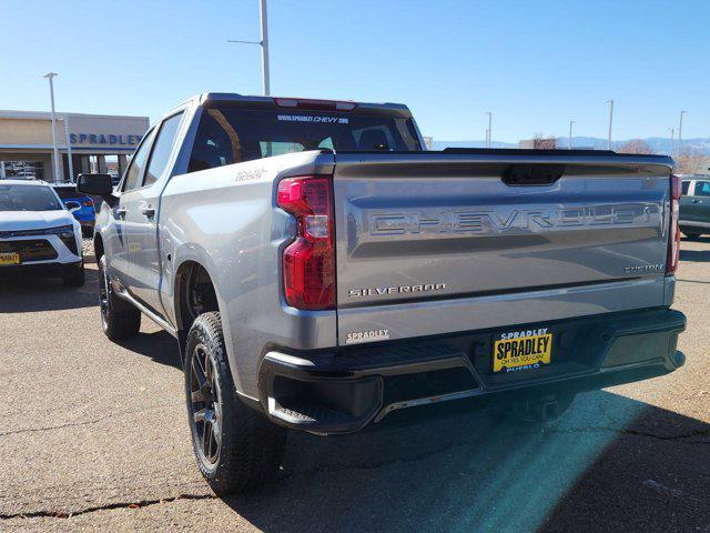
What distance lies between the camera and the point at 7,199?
33.0 ft

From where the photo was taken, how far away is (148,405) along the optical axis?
15.0ft

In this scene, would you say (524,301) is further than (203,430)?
No

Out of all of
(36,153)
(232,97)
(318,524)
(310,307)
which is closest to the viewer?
(310,307)

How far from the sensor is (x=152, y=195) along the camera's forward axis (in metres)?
4.42

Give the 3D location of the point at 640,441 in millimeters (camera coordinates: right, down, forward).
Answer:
(1712, 1047, 3861)

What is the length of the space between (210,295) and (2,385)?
7.73 feet

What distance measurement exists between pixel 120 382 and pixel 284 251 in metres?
3.17

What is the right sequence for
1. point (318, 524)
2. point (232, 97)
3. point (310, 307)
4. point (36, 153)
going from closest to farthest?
point (310, 307) < point (318, 524) < point (232, 97) < point (36, 153)

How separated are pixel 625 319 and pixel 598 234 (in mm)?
459

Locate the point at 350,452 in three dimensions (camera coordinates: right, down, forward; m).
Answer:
(-0.03, 1.08, 3.76)

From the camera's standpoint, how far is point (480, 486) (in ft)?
11.0

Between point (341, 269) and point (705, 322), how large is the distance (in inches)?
234

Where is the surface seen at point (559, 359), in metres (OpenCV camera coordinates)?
(0.97, 0.44, 3.06)

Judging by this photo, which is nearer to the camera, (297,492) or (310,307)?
(310,307)

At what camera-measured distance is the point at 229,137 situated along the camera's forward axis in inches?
171

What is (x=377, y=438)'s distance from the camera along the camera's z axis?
13.1ft

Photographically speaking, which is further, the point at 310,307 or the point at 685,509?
the point at 685,509

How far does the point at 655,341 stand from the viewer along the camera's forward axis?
10.5ft

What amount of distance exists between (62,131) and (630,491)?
5011 centimetres

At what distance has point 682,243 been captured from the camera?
628 inches

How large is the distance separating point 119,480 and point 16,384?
2.17 m

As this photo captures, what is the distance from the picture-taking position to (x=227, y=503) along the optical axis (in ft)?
10.5
